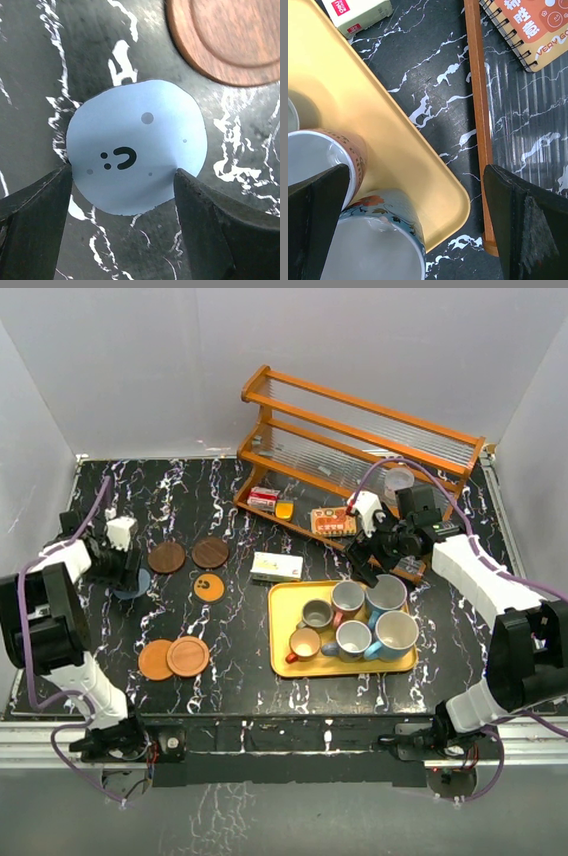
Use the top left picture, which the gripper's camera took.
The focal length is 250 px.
I'm about to grab the blue-grey coaster at (135,147). How wide is it?
roughly 8.1 cm

depth of the blue-grey coaster at (135,147)
roughly 14.1 cm

